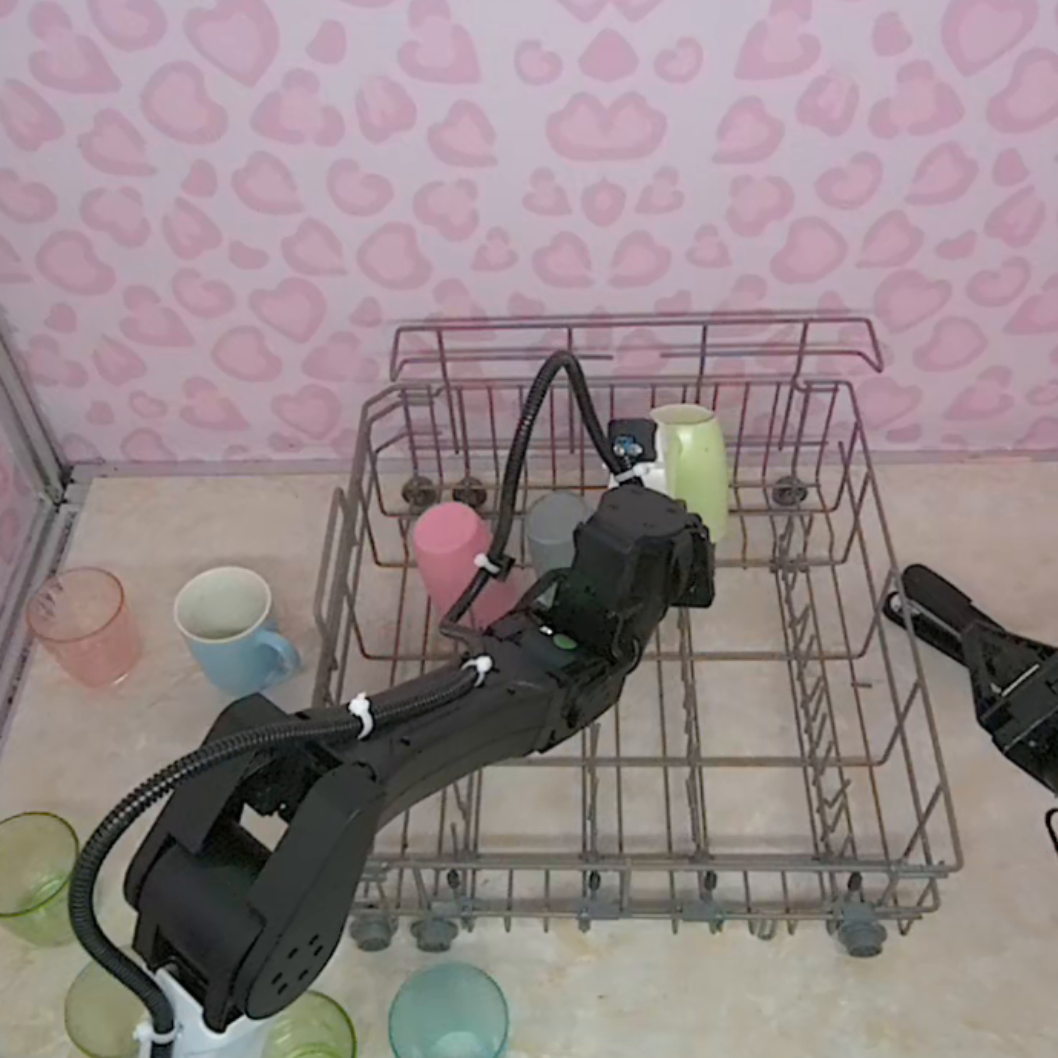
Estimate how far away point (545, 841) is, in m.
0.942
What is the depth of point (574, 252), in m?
1.078
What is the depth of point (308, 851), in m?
0.519
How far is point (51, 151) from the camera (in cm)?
98.5
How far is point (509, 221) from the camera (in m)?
1.053
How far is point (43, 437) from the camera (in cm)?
121.2
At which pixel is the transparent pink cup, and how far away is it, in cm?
(100, 627), 99.1 cm
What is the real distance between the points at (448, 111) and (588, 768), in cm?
56.6
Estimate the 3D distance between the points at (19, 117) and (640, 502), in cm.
64.2
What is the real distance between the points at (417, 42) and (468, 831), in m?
0.638
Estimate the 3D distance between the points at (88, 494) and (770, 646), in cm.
72.8
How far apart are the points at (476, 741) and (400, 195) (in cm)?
58.5
